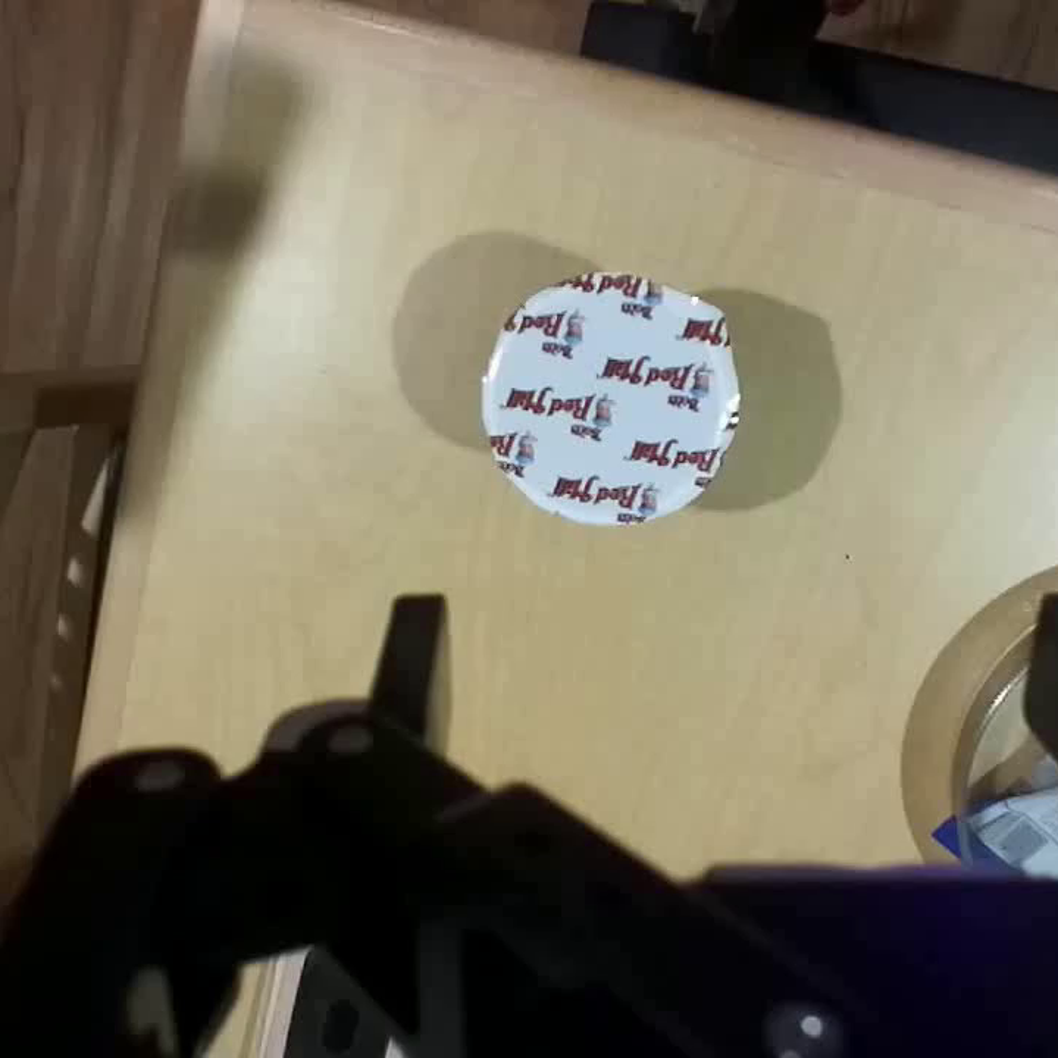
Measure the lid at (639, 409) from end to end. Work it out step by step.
Real size ≈ 9.6 cm
Edge pixels: (493, 355), (730, 444)
Apparent size = sqrt((730 - 493)^2 + (444 - 355)^2) = 253 px
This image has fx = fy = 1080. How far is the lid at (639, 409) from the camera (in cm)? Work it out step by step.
Distance = focal length * real size / apparent size = 1080 * 9.6 / 253 = 41.0 cm
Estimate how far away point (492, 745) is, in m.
0.53
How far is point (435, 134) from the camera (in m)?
0.48
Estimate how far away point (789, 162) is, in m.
0.46
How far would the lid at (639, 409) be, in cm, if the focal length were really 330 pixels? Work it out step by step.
Distance = focal length * real size / apparent size = 330 * 9.6 / 253 = 12.5 cm
